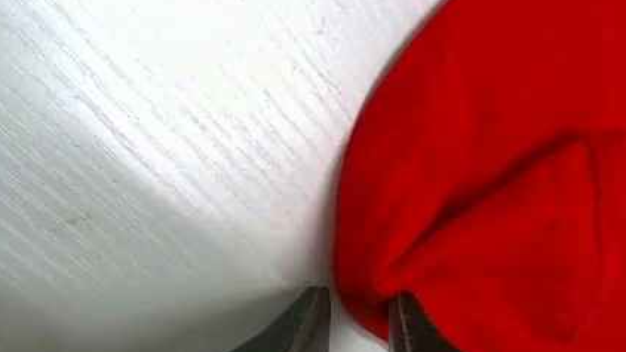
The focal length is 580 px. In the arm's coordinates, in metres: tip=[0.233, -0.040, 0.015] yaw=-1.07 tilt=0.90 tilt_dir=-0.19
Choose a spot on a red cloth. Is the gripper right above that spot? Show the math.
Red cloth: at (604, 167)
Spot straight below the gripper: (348, 297)
Gap right in the image ≈ 0.105 m
Gap up in the image ≈ 0.027 m
Image right, in the arm's axes = (cos(yaw), sin(yaw)) = (cos(-1.07), sin(-1.07)) = (0.480, -0.877)
Image up, in the arm's axes = (-sin(yaw), cos(yaw)) = (0.877, 0.480)
Move = gap right × image right + gap up × image up = 0.105 × (0.480, -0.877) + 0.027 × (0.877, 0.480) = (0.074, -0.079) m
New position = tip + move = (0.233, -0.040) + (0.074, -0.079) = (0.307, -0.119) m
Distance to move = √(0.074² + (-0.079)²) = 0.108 m
Lined up (within 0.02 m)? 0.108 ≥ 0.02, so no
